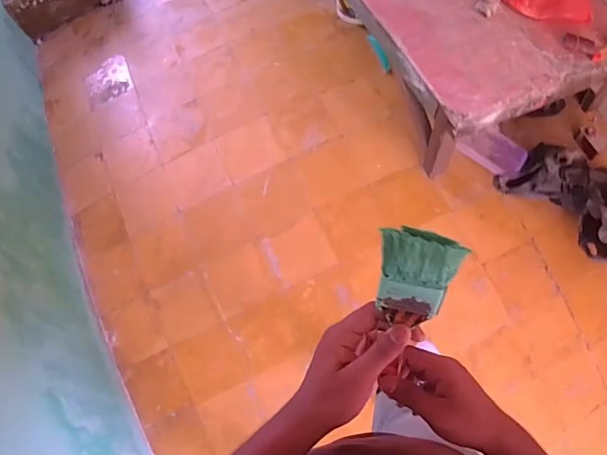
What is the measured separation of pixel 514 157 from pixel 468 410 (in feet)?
4.297

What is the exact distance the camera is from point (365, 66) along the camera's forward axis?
174.5 centimetres

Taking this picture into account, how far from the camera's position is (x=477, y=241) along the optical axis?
1.488 metres

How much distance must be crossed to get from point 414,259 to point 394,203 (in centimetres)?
122.7

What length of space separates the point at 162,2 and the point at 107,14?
0.279 m

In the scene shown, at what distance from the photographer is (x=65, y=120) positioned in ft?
6.019

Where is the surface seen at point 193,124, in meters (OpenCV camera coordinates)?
(-0.410, -0.388, 1.753)

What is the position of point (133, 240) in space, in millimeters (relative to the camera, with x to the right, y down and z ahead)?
(-592, 32, 1616)

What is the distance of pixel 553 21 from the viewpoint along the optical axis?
1.276m

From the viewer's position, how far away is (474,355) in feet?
4.495

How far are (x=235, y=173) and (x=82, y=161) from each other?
2.139ft

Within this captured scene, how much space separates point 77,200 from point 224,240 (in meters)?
0.631

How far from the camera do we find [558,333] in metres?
1.399

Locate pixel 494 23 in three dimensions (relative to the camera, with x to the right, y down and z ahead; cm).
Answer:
(55.7, -63.3, 129.1)

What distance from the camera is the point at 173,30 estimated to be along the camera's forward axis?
1.909m

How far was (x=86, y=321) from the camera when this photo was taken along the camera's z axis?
1428 millimetres

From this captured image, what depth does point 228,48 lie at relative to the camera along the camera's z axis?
6.089 ft
